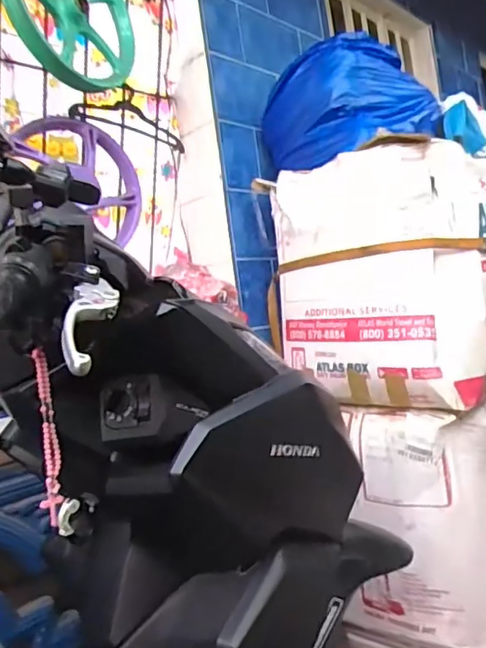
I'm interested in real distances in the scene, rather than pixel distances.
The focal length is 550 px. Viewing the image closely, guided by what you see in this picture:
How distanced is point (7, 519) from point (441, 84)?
8.390 feet

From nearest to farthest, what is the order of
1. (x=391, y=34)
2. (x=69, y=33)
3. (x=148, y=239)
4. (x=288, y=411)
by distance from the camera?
(x=288, y=411) < (x=69, y=33) < (x=148, y=239) < (x=391, y=34)

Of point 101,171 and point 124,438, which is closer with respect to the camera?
point 124,438

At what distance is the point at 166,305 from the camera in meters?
0.578

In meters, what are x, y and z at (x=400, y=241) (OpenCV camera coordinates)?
(0.356, -0.185, 1.236)

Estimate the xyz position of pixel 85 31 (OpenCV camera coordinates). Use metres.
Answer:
(-0.360, -0.666, 1.235)

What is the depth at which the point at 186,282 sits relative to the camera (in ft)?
4.735

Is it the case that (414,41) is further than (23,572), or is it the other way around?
(414,41)

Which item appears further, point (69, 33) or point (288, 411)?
point (69, 33)

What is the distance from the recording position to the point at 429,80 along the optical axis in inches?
100.03

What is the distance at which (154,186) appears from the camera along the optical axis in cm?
159.0

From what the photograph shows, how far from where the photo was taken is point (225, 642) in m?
0.599

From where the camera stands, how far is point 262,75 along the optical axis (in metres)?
1.607

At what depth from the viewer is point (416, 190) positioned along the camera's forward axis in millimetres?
1226

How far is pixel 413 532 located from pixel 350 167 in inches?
33.15

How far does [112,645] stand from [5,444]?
0.369 metres

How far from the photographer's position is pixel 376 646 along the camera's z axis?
1352 millimetres

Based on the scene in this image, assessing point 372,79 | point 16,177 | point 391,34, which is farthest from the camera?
point 391,34

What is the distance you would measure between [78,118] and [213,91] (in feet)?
1.293

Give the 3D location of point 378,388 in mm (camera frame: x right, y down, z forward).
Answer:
(313, 149, 1290)

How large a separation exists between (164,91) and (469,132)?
2.737 feet

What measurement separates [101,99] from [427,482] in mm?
1217

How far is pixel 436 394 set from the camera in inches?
48.04
